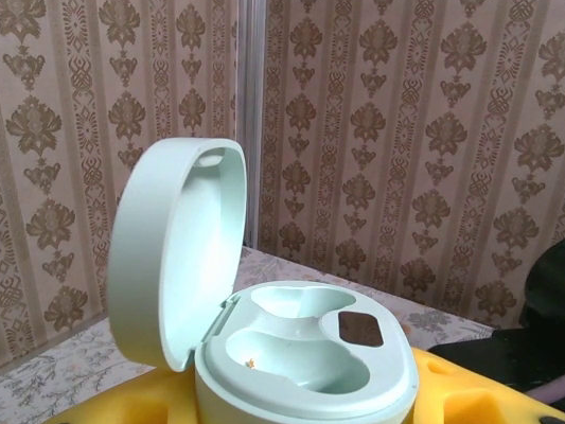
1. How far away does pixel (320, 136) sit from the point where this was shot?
Its depth is about 81.4 cm.
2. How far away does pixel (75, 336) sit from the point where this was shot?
Its depth is about 59.8 cm.
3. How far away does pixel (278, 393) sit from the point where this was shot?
Its depth is about 6.4 cm.
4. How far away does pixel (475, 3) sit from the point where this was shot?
Its depth is about 61.7 cm.
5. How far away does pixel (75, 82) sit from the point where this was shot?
Its depth is about 56.6 cm.
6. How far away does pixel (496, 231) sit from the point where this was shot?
Its depth is about 68.3 cm.
